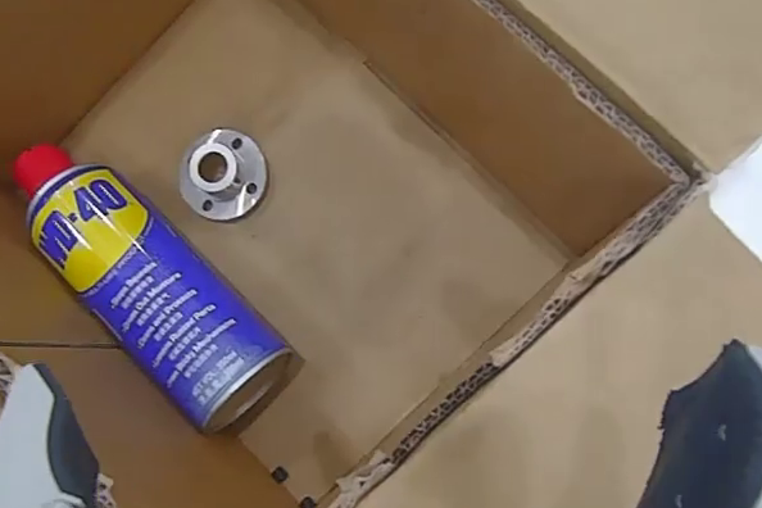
Side to side, the width of the small round metal flange is about 57 mm.
The real-world distance between the small round metal flange at pixel [225, 177] and the red cap at pixel [40, 167] is approximately 105 mm.
The depth of the small round metal flange is 381 mm.
